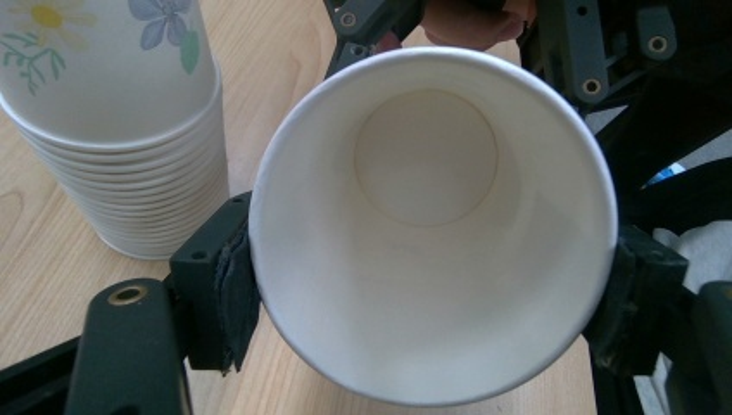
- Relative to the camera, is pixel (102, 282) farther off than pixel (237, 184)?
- No.
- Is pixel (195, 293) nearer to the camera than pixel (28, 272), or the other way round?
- Pixel (195, 293).
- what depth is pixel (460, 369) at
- Approx. 85 mm.
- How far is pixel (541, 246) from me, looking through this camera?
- Approx. 91 mm.
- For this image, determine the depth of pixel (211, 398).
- Approx. 175 mm.
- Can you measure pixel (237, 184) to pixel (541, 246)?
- Approx. 194 mm.
